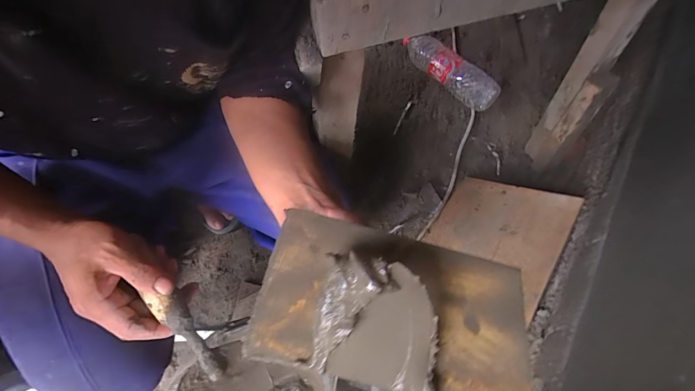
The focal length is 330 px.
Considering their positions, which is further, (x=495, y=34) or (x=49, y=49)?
(x=495, y=34)

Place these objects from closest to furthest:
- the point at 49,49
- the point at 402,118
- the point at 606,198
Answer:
the point at 49,49 < the point at 606,198 < the point at 402,118

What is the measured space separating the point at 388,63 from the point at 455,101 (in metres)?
0.238

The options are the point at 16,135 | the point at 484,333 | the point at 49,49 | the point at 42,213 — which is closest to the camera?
the point at 484,333

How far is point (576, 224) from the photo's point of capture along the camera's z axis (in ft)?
2.082

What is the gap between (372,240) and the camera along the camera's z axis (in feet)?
0.630

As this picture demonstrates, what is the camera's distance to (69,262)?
29.9cm

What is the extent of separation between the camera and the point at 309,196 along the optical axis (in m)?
0.281

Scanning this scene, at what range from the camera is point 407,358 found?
0.501 feet

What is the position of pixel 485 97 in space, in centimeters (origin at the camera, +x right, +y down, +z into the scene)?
(38.7, -27.4, 91.3)

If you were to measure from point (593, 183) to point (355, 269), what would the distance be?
747mm

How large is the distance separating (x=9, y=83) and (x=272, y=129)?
187 mm

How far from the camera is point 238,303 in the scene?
66.5 centimetres

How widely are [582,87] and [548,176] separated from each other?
288 millimetres

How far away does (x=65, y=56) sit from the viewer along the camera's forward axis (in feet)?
0.739

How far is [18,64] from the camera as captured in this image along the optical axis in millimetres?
213

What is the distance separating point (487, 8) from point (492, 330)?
0.359 metres

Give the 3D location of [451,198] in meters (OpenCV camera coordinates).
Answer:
(0.259, 0.006, 0.806)

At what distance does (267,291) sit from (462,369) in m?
0.108

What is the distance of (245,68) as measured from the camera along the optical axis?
339mm

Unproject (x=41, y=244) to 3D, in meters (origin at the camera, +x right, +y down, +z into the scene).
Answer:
(-0.285, 0.046, 0.304)

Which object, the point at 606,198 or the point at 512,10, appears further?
the point at 606,198

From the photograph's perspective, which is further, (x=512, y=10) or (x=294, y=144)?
(x=512, y=10)
